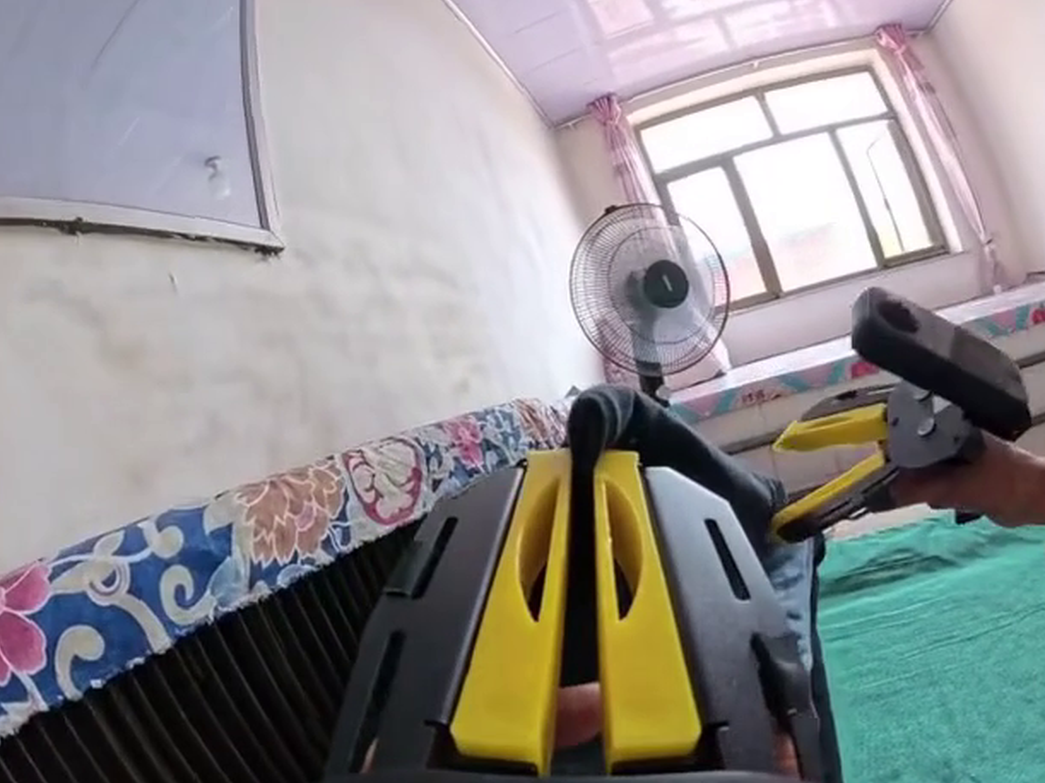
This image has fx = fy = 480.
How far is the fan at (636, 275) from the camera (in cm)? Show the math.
Physical size ≈ 50.7 cm
Edges: (591, 226), (706, 352)
Size in pixels = sqrt((706 - 591)^2 + (352 - 226)^2) = 171 px
Distance from the camera = focal length * physical size / size in pixels = 480 * 50.7 / 171 = 142.3 cm
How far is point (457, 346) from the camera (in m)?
1.324
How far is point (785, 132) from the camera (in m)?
2.901
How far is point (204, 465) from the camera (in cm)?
53.7
